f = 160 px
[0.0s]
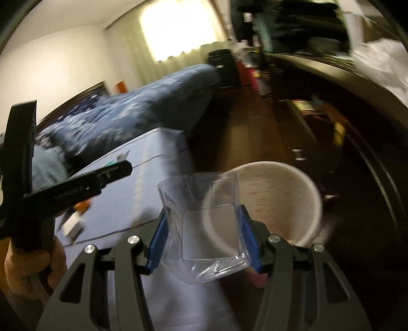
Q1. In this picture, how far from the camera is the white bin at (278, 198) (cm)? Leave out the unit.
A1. 37.5

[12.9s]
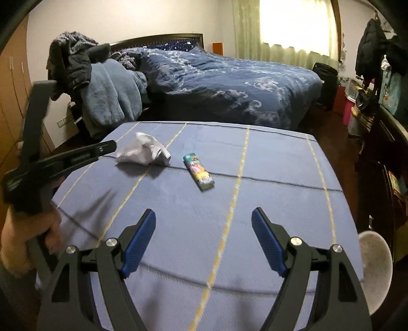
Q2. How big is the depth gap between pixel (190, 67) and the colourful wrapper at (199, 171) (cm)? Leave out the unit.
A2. 45.9

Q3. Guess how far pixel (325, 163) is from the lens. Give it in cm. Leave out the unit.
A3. 25.6

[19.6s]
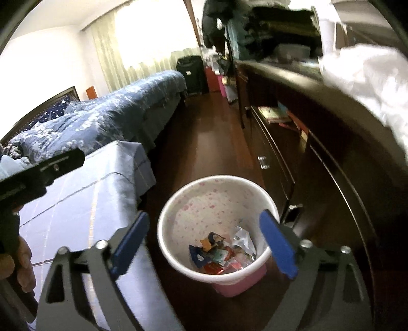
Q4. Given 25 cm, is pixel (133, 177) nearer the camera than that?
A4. no

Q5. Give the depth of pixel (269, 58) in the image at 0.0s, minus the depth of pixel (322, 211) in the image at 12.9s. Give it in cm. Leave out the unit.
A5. 63.6

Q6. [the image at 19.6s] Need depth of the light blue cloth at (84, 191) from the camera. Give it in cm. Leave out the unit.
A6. 26.3

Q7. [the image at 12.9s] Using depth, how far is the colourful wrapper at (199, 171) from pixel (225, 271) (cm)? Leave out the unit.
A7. 15.1

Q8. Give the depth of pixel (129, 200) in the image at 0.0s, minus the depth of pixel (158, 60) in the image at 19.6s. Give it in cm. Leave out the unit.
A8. -207.8

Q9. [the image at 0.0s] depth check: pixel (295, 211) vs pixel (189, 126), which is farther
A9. pixel (189, 126)

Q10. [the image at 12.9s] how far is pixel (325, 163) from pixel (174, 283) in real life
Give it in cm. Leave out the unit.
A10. 33.8

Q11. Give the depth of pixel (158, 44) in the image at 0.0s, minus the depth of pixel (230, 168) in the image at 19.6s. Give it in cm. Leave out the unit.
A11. 125.7

